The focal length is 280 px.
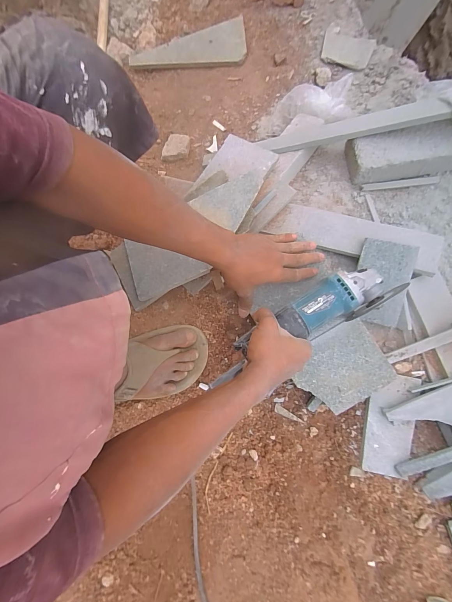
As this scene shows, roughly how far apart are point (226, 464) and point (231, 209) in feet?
1.535

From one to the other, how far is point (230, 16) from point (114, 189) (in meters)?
0.806

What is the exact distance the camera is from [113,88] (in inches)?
11.75

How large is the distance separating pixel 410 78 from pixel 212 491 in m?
0.987

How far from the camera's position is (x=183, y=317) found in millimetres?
559

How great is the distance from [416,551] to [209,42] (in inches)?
46.63

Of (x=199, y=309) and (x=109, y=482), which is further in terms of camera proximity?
(x=199, y=309)

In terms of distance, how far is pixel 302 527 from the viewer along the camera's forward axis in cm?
49.7

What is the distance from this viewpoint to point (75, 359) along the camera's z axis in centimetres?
14.1

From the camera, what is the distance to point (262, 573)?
0.479 meters

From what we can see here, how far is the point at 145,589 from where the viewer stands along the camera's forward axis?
0.478 m

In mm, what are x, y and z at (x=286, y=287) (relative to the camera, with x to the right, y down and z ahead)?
(107, -23, 497)

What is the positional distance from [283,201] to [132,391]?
0.463 m

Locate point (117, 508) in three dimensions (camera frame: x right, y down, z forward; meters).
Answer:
(-0.096, 0.182, 0.249)

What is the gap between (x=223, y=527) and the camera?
0.504 meters

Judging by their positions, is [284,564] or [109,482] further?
[284,564]

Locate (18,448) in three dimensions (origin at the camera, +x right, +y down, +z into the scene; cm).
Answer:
(-8.6, 6.1, 11.7)

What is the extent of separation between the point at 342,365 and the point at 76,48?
0.535m

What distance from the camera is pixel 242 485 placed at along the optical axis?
51.1 cm

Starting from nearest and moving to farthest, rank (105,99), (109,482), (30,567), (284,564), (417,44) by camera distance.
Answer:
(30,567), (109,482), (105,99), (284,564), (417,44)

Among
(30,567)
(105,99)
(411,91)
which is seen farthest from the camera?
(411,91)

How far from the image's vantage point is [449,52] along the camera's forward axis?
1.142 m

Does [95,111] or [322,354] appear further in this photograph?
[322,354]
